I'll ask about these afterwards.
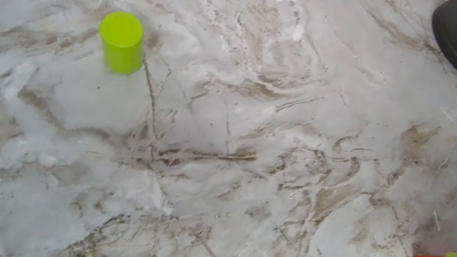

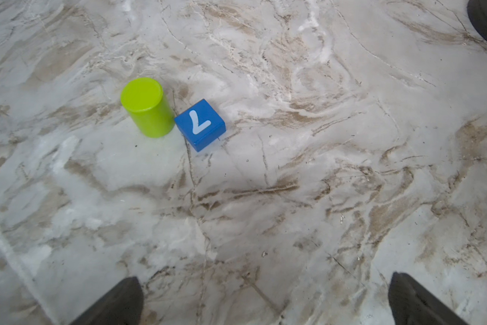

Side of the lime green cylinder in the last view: left.
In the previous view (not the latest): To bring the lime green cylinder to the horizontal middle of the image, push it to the right.
